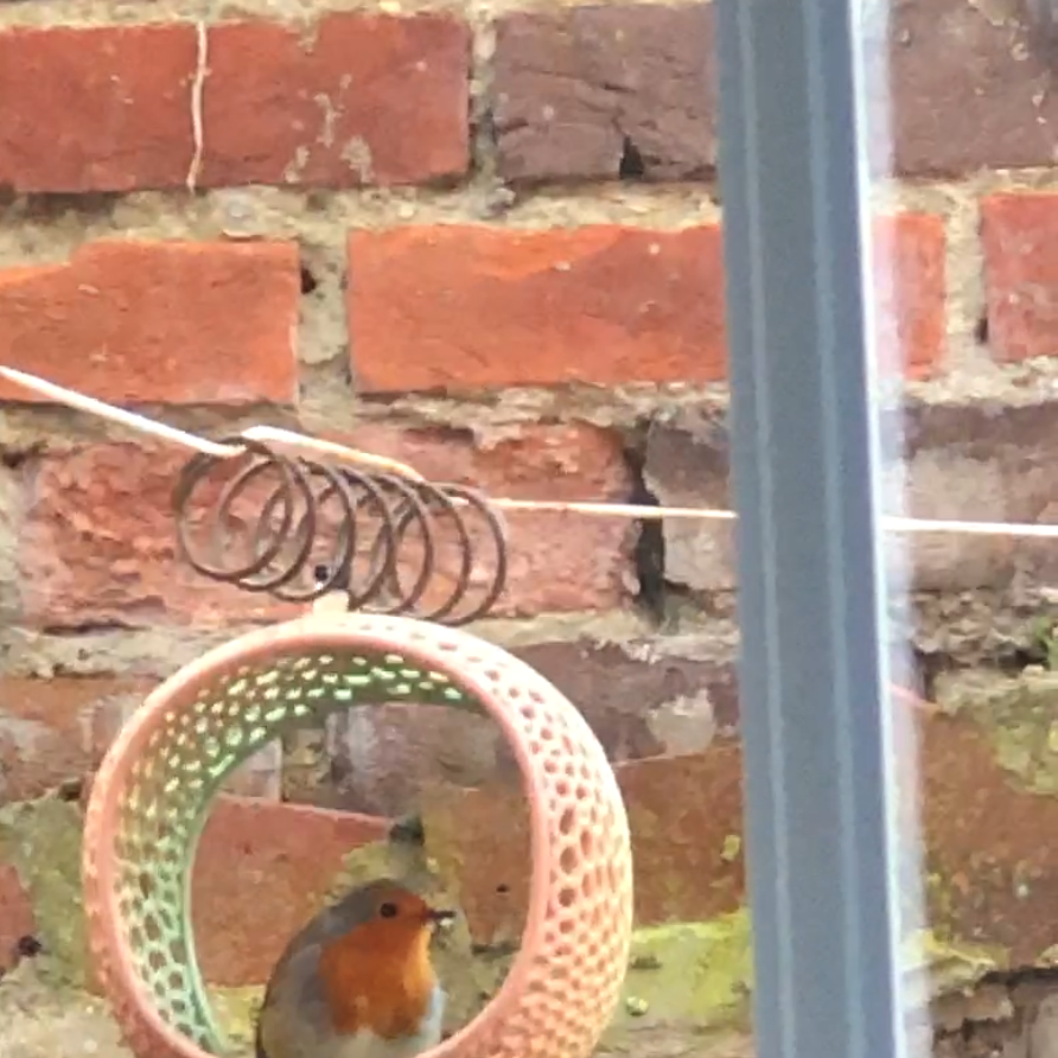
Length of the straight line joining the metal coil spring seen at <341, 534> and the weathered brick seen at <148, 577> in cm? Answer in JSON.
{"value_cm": 14}
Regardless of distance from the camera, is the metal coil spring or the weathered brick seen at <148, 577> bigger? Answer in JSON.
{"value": "weathered brick"}
